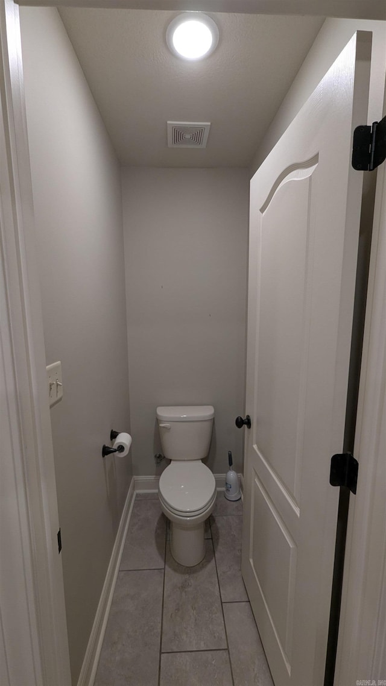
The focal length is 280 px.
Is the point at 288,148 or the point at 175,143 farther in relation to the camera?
the point at 175,143

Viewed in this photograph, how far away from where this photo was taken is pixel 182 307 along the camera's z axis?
6.64ft

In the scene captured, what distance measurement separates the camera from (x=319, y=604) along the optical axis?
0.73 m

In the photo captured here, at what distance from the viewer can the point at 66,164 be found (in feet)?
3.10

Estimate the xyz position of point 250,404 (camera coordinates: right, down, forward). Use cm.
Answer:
(27, 29, 131)

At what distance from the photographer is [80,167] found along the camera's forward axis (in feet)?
3.55

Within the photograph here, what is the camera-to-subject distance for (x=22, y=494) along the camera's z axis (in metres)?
0.55

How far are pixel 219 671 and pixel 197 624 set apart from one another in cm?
19

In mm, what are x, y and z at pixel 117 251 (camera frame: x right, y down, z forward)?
(-470, -575, 1754)

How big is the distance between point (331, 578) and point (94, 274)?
1316 millimetres

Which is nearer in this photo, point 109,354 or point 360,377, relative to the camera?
point 360,377

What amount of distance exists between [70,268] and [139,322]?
106 centimetres

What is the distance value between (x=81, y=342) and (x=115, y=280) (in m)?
0.69

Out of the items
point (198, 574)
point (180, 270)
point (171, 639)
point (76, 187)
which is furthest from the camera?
point (180, 270)

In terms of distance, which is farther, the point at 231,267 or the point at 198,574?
the point at 231,267

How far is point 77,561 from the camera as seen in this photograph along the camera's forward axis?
990 mm

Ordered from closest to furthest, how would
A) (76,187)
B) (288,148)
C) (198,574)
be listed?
(288,148) < (76,187) < (198,574)

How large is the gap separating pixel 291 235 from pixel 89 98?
109 centimetres

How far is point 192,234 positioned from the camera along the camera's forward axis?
77.2 inches

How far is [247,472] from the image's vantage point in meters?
1.37

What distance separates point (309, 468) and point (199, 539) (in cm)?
112

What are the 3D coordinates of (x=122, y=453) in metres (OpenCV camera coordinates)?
(-0.34, 0.53, 1.35)

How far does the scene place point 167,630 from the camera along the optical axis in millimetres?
1259
